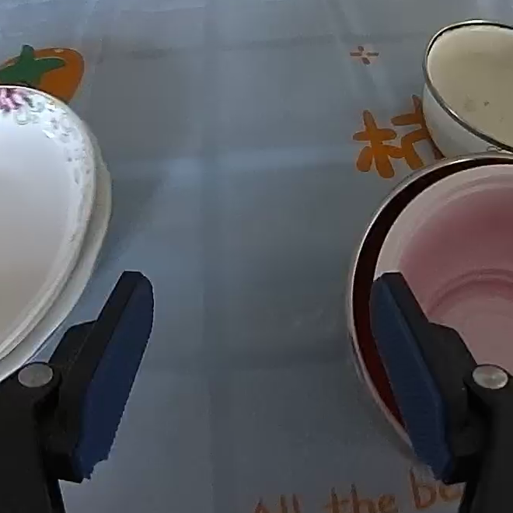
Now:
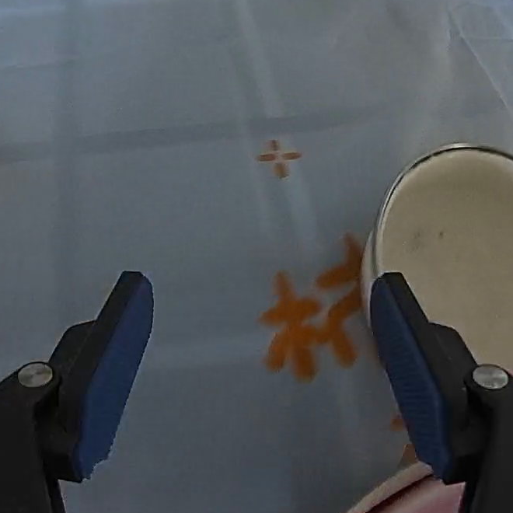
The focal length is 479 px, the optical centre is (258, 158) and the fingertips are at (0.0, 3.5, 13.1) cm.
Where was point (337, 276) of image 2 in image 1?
[407, 118]
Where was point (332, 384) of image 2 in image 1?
[406, 180]
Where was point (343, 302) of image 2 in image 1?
[413, 133]
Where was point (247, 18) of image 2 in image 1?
out of view
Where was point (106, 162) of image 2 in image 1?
[241, 55]
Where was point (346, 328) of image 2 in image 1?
[415, 148]
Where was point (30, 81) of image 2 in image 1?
[182, 16]
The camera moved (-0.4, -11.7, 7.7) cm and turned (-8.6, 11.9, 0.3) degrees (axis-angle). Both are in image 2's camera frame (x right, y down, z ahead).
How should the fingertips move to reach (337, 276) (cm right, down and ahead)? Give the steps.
Match in image 1: (407, 118)
Lens distortion: small
Corrected for the turn = (407, 118) rotated by (8.6, -11.9, -0.3) degrees = (305, 47)
Parallax in y = 47 - 276 = -229 px
Pixels from centre = 47 - 158 = -111 px
Depth = (focal length × move down - pixels from centre × move ahead) / parallax = (479 × (-11.7) - (-111) × 7.7) / (-229) = (-5604.3 - (-854.7)) / (-229) = -4749.6 / (-229) = 20.7 cm
Right of the camera = (x - centre x) × depth / focal length = (337 - 258) × 20.7 / 479 = 3.4 cm
Down from the camera = (y - centre y) × depth / focal length = (276 - 158) × 20.7 / 479 = 5.1 cm
From the fingertips = (right, down, depth) - fingertips = (3.4, 5.1, 20.7) - (0.0, 3.5, 13.1) = (3.4, 1.6, 7.6) cm
Between the fingers? no
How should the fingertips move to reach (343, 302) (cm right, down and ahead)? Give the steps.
Match in image 1: (413, 133)
Lens distortion: small
Corrected for the turn = (413, 133) rotated by (8.6, -11.9, -0.3) degrees = (310, 62)
Parallax in y = 62 - 302 = -240 px
Pixels from centre = 62 - 158 = -96 px
Depth = (focal length × move down - pixels from centre × move ahead) / parallax = (479 × (-11.7) - (-96) × 7.7) / (-240) = (-5604.3 - (-739.2)) / (-240) = -4865.1 / (-240) = 20.3 cm
Right of the camera ≈ 3.8 cm
Down from the camera ≈ 6.4 cm
From the fingertips = (right, down, depth) - fingertips = (3.8, 6.4, 20.3) - (0.0, 3.5, 13.1) = (3.8, 2.9, 7.2) cm
Between the fingers? no
